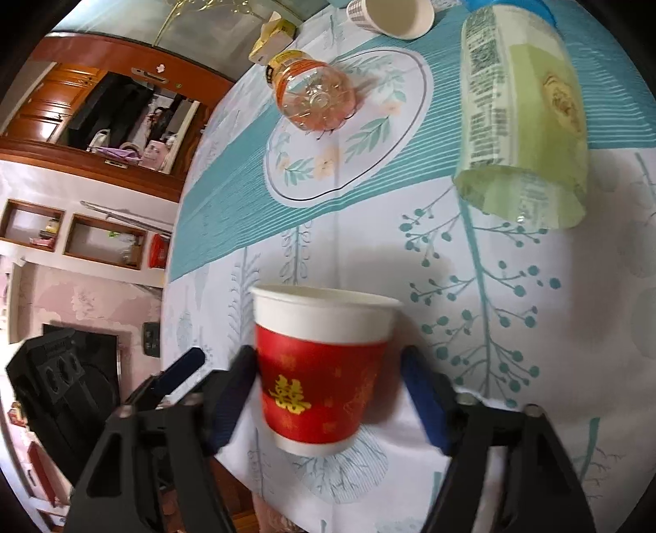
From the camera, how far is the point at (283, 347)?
95 mm.
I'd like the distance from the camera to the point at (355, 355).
94 mm.
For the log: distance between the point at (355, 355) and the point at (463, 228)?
82 mm.
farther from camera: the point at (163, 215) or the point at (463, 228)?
The point at (163, 215).
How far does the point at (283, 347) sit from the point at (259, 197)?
203 mm.
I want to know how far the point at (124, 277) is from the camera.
1236 mm.
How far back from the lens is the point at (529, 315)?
85 mm.
